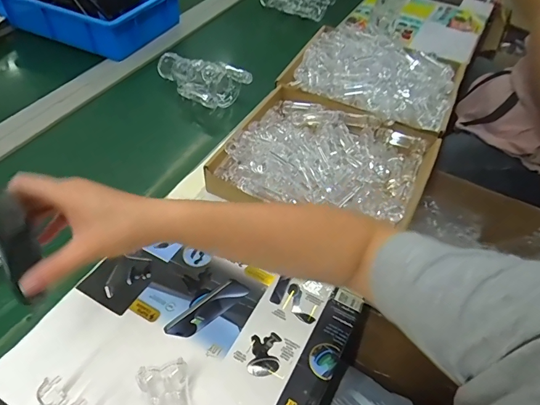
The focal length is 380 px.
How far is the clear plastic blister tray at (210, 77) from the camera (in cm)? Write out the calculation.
Endpoints: (157, 65), (239, 93)
Real span: about 18.2 cm
Apparent span = sqrt((239 - 157)^2 + (93 - 65)^2) = 87 px
Distance from the camera = focal length * real span / apparent span = 380 * 18.2 / 87 = 79.5 cm
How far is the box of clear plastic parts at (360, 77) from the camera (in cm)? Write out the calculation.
Endpoints: (304, 48), (452, 100)
Real span: about 31.7 cm
Apparent span = sqrt((452 - 304)^2 + (100 - 48)^2) = 157 px
Distance from the camera = focal length * real span / apparent span = 380 * 31.7 / 157 = 76.7 cm
